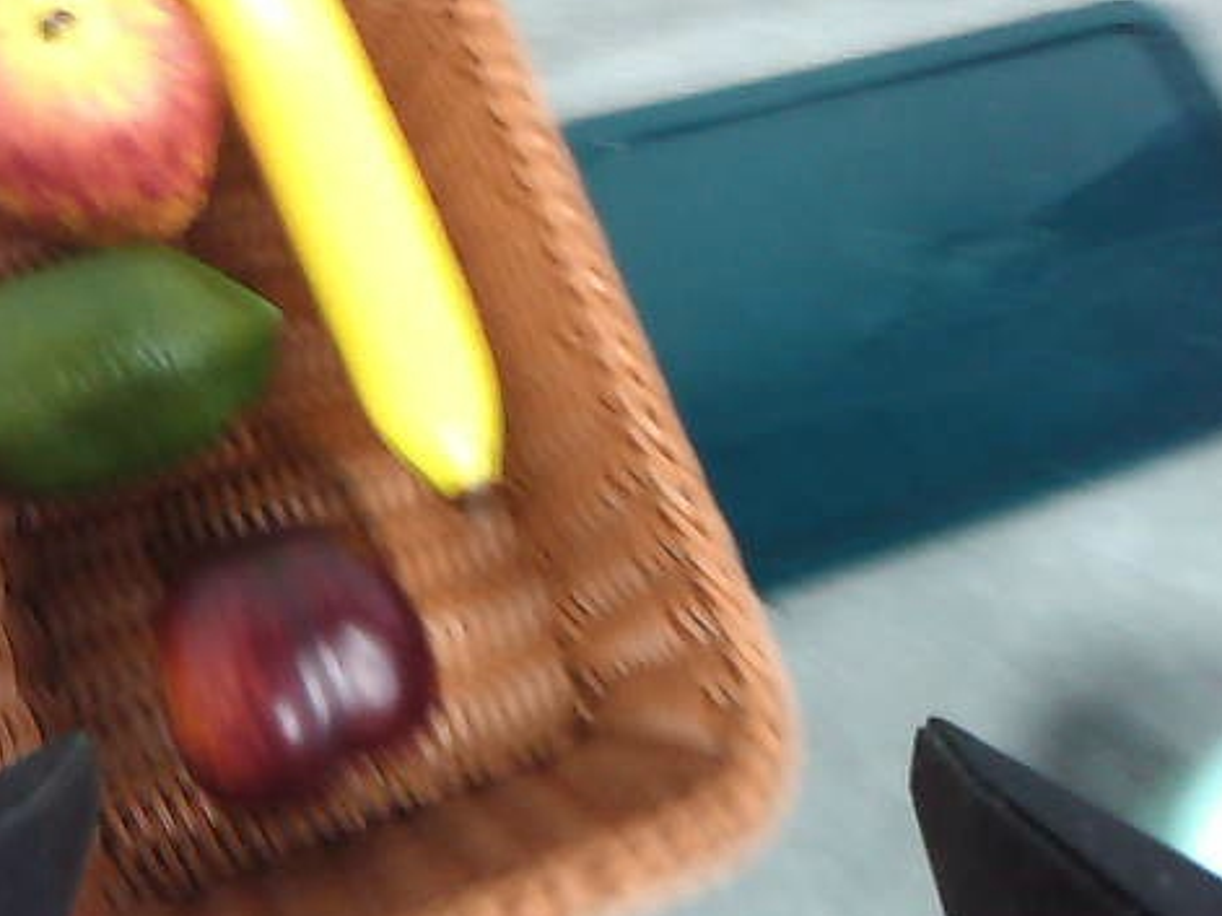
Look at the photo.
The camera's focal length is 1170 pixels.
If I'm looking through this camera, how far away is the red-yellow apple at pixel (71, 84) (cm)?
About 27.8 centimetres.
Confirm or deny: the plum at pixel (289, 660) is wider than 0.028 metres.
Yes.
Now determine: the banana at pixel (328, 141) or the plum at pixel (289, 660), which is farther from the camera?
The banana.
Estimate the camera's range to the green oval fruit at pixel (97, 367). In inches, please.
About 10.8 inches.
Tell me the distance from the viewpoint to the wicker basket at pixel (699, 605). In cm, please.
About 28.4 centimetres.
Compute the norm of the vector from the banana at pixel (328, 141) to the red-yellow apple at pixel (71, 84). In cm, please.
About 6.4 centimetres.
